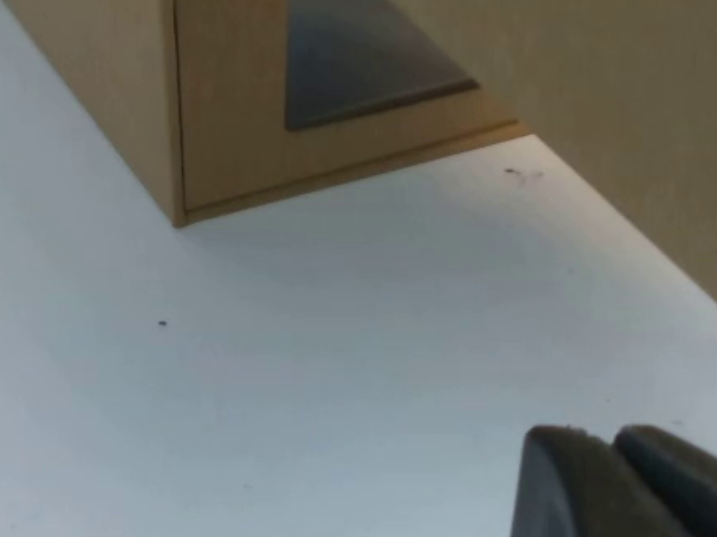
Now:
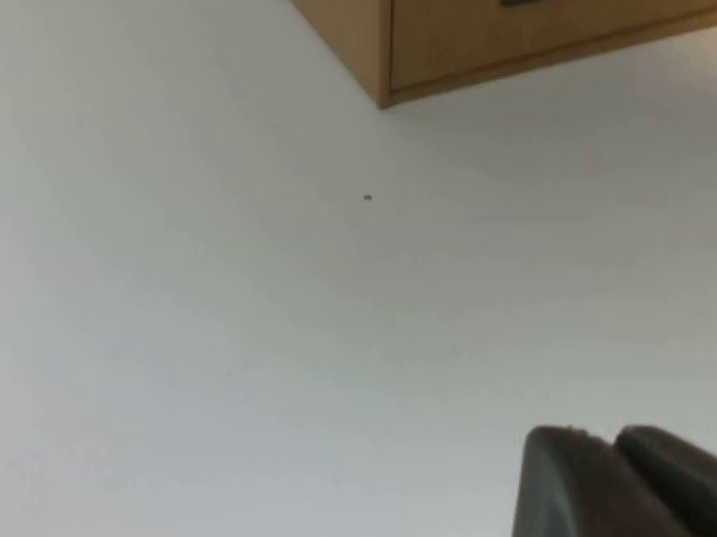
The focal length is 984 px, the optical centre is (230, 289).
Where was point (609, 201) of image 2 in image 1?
[393, 321]
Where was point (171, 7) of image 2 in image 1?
out of view
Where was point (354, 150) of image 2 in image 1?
[151, 272]
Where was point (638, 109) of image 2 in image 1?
[416, 228]
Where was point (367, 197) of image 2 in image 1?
[162, 322]
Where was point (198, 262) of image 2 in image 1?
out of view
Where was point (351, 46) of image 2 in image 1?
[145, 166]
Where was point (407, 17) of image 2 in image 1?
[198, 142]
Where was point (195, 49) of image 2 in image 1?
out of view
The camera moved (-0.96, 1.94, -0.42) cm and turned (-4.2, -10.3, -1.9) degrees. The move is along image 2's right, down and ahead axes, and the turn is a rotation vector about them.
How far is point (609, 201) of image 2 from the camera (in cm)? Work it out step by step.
In image 1: (393, 321)
Lens distortion: small
Without the rotation = (393, 321) rotated by (4.2, 10.3, 1.9) degrees = (582, 257)
Parallax in y = 257 - 201 = 56 px
Pixels from centre = 257 - 289 = -32 px
Depth = (focal length · move down - pixels from centre · move ahead) / parallax = (984 · 1.94 - (-32) · (-0.42)) / 56 = (1908.96 - 13.44) / 56 = 1895.52 / 56 = 33.8 cm
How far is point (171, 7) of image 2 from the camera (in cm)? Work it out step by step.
In image 1: out of view, so can't triangulate
Depth by eye ≈ 46.6 cm
